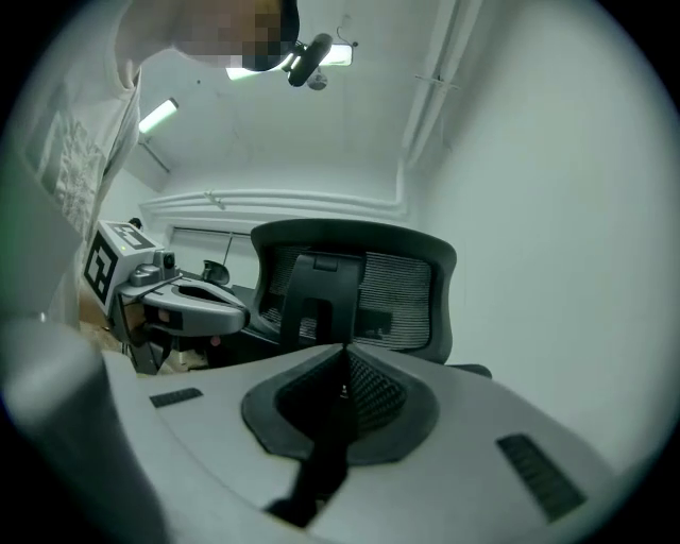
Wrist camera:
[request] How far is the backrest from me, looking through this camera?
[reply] 15.3 centimeters
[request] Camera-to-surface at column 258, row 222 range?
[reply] 209.8 centimeters
